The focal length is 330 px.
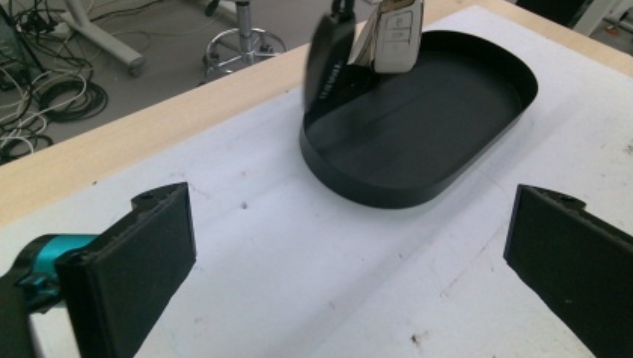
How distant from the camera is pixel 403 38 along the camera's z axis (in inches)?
11.29

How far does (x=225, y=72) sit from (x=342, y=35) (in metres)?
1.039

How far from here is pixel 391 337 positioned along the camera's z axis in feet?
0.700

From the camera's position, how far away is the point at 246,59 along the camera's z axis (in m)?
1.277

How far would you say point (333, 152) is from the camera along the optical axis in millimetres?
307

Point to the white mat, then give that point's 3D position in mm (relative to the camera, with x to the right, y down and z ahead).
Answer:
(299, 277), at (-12, 70, 233)

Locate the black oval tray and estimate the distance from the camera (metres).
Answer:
(449,161), 0.315 metres

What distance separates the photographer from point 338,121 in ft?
1.091

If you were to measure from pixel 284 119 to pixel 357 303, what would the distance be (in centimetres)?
18.9

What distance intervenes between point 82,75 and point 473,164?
4.935 feet

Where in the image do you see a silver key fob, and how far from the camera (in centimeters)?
[395, 39], 28.9 centimeters

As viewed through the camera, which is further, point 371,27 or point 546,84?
point 546,84

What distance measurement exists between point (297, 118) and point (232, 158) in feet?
0.267

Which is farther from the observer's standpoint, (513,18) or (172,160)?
(513,18)

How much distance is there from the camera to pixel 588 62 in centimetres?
45.6

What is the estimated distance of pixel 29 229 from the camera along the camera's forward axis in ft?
0.772

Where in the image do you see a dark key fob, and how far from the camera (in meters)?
(327, 66), 0.279 meters

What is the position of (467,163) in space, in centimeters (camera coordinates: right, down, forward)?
(13.3, -1.4, 28.6)

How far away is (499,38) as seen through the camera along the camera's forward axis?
477mm

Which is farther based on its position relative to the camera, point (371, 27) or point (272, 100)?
point (272, 100)

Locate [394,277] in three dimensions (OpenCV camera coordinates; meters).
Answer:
(0.057, 0.072, 0.239)
